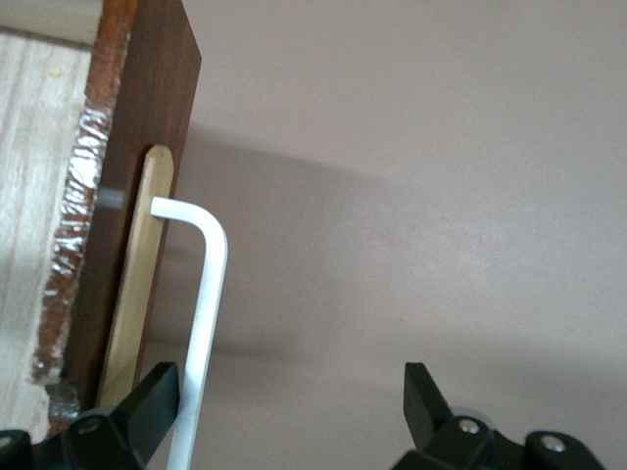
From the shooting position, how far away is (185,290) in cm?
29.6

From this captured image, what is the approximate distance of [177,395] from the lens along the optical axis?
149 mm

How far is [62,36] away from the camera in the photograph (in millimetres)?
174

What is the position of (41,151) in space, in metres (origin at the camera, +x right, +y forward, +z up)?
(-0.128, 0.174, 0.041)

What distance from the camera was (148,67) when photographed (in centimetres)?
12.9

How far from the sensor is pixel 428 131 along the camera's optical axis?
0.32 meters

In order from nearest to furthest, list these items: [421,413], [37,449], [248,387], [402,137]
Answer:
[37,449], [421,413], [248,387], [402,137]

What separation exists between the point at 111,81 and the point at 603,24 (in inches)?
16.38

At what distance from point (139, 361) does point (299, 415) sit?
17.6 cm

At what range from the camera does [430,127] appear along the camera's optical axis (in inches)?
12.57

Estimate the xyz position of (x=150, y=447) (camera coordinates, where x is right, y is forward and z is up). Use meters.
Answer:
(-0.055, 0.125, -0.069)

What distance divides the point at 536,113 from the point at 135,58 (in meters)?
0.33

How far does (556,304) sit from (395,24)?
275mm

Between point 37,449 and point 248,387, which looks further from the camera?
point 248,387

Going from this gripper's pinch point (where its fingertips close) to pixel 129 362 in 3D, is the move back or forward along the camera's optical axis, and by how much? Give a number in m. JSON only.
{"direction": "back", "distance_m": 0.021}

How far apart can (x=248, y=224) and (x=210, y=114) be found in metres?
0.10

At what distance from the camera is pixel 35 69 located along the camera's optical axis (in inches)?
6.90

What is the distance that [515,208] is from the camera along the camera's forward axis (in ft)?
1.05

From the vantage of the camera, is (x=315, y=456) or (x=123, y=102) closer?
(x=123, y=102)

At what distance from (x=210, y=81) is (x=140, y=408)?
262 mm

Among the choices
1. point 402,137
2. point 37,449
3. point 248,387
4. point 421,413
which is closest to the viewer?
point 37,449

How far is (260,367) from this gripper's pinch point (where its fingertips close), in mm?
142

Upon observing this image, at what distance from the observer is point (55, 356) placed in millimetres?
105

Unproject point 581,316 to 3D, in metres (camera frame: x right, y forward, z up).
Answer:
(0.226, 0.321, -0.066)

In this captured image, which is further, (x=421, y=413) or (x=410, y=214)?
(x=410, y=214)

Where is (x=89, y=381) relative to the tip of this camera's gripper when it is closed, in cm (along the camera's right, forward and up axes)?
(-6.4, -4.1, 1.6)

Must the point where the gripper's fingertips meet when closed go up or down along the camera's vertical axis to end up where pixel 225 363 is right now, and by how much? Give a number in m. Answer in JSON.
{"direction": "down", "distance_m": 0.035}
